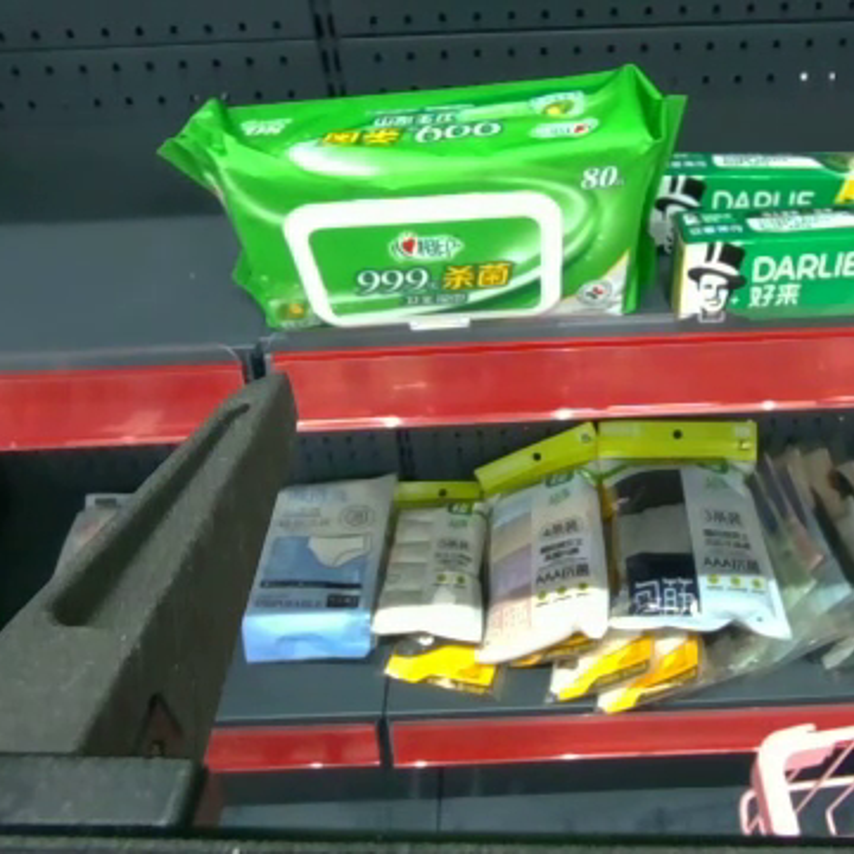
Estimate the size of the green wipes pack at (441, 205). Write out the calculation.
True span ≈ 18.0 cm
Opposite edges: (232, 223), (655, 187)
Span in the image = √((655 − 232)² + (223 − 187)²) = 425 px
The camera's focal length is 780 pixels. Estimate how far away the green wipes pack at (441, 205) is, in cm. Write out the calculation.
Distance = focal length × true span ÷ span in the image = 780 × 18.0 ÷ 425 = 33.0 cm
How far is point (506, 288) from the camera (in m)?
0.359
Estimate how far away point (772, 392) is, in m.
0.410
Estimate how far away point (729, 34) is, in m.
0.573
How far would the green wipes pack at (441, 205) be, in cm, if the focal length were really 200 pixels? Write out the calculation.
Distance = focal length × true span ÷ span in the image = 200 × 18.0 ÷ 425 = 8.5 cm
